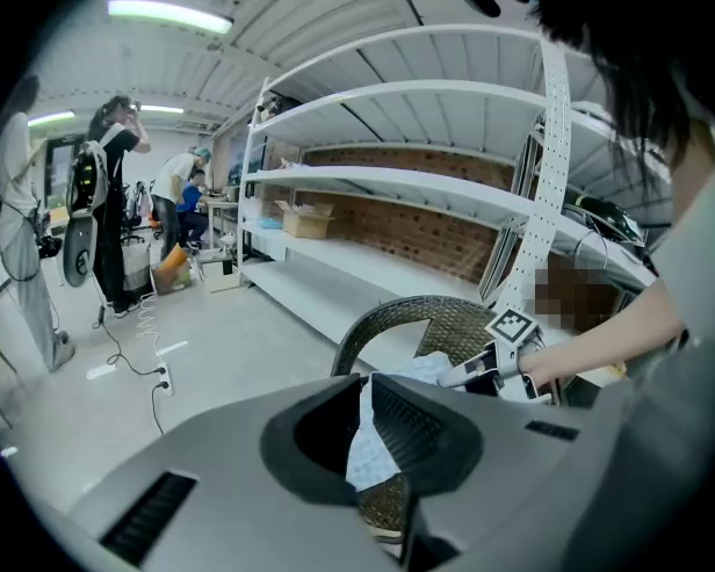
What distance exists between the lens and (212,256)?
5.172 ft

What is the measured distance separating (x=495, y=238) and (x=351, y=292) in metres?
1.179

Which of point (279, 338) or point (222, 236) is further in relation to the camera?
point (222, 236)

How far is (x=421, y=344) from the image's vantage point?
0.516 metres

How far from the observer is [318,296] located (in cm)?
135.9

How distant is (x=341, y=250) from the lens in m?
1.098

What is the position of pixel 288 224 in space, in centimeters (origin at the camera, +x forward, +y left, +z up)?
(120.1, 50.5, 45.0)

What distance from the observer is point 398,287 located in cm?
71.2

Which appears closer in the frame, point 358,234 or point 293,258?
point 358,234

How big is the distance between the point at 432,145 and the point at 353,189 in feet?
2.075

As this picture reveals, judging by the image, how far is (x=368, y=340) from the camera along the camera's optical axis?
1.623 feet

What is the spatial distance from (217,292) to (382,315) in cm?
161.2

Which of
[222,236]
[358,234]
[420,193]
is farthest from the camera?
[222,236]

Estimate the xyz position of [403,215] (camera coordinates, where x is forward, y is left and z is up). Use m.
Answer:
(1.247, -0.344, 0.538)

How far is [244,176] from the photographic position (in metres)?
1.238

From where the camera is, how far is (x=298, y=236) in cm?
111.6

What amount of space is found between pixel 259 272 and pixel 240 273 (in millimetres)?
220

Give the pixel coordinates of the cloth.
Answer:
(368, 448)
